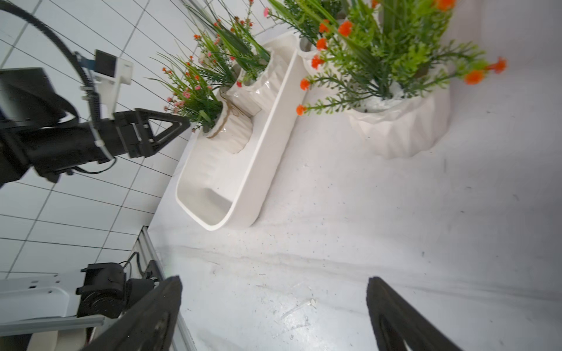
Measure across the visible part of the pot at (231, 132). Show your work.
Real span ≈ 8.4 cm
Opposite edges: (215, 142), (239, 109)
Span in the image = √((239 - 215)² + (142 - 109)²) = 41 px
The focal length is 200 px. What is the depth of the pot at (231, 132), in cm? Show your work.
Depth = focal length · real span / span in the image = 200 · 8.4 / 41 = 41.0 cm
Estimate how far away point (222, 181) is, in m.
0.46
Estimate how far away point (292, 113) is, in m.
0.34
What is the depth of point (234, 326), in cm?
29.8
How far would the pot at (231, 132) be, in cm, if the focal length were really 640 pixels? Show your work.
Depth = focal length · real span / span in the image = 640 · 8.4 / 41 = 131.1 cm
